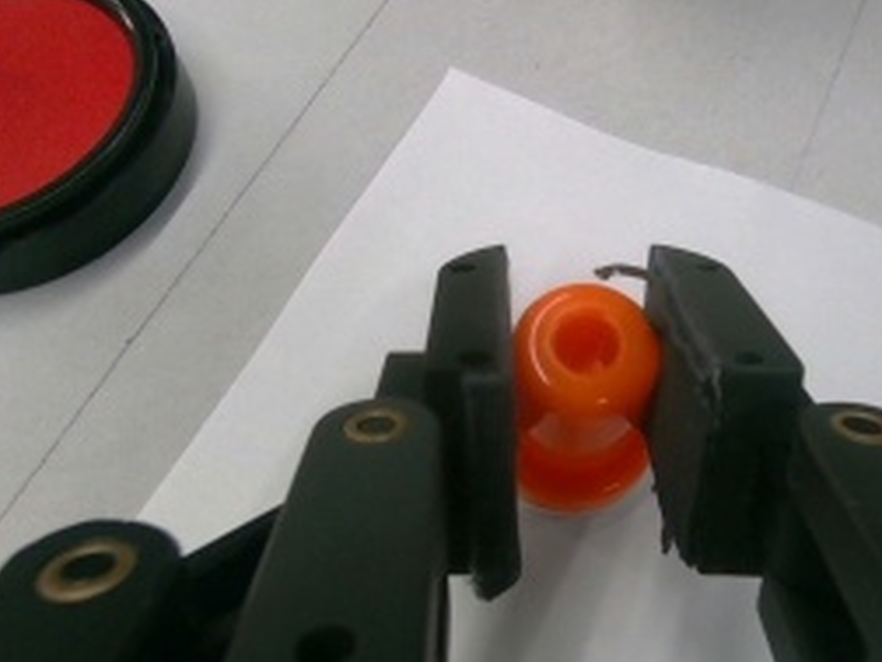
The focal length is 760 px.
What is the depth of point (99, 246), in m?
0.132
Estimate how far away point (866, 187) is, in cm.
13.9
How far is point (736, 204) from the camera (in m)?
0.138
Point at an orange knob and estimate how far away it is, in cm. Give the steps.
Pixel: (582, 334)
Edge pixels: (588, 285), (588, 509)
Size in the image = 509 - 285 = 224 px
Actual size: about 3.2 cm
Distance = focal length * actual size / size in the image = 760 * 3.2 / 224 = 10.9 cm
